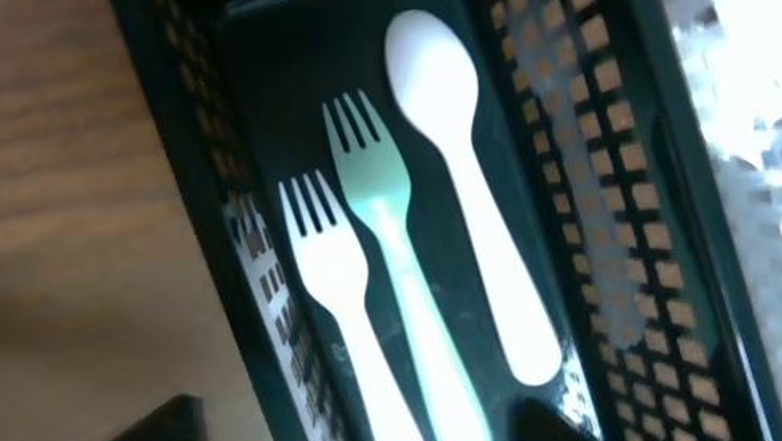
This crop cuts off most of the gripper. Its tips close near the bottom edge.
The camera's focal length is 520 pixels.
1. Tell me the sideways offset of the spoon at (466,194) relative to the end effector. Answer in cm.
right by 4.8 cm
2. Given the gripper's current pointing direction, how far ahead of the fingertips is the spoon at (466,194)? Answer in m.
0.126 m
